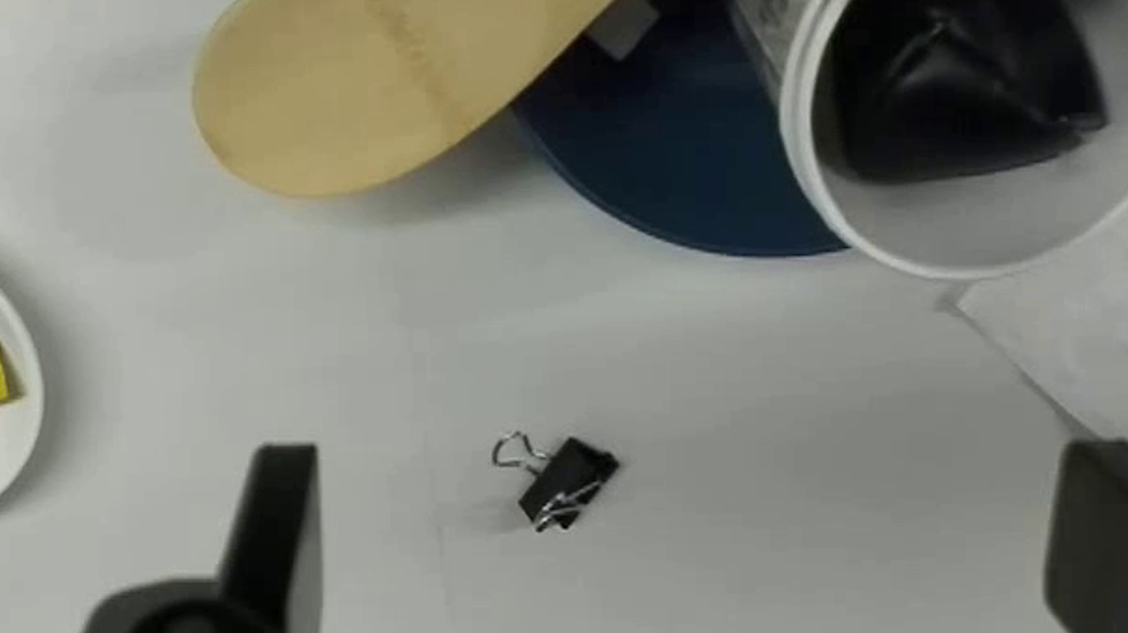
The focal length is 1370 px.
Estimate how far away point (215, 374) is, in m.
0.458
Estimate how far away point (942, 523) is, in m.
0.518
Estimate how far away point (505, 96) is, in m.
0.338
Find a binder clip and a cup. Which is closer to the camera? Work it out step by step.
Binder clip: at (572, 471), depth ≈ 48.4 cm
Cup: at (988, 223), depth ≈ 32.2 cm
Depths: 32.2 < 48.4
Answer: cup
